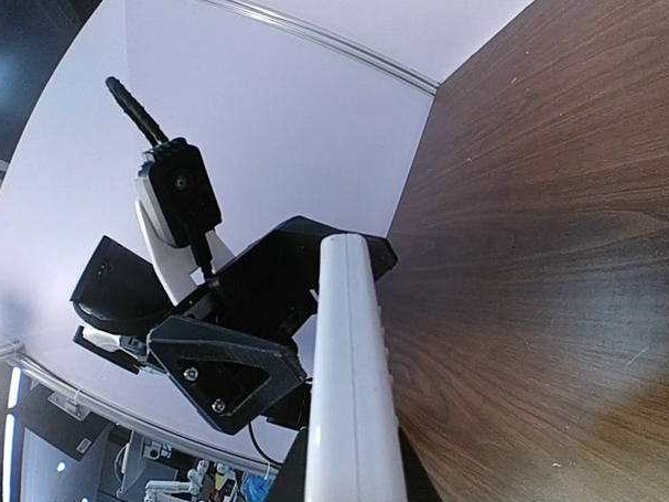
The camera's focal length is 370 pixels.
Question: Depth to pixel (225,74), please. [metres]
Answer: Depth: 0.795 metres.

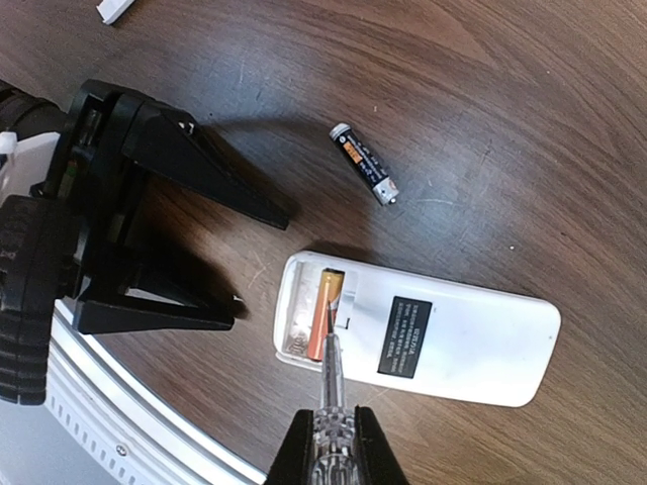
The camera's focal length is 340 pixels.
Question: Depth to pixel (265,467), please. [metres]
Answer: Depth: 0.182 metres.

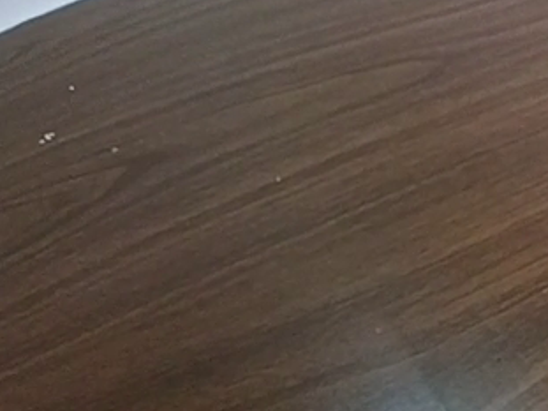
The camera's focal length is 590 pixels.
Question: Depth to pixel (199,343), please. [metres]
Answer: Depth: 0.262 metres.

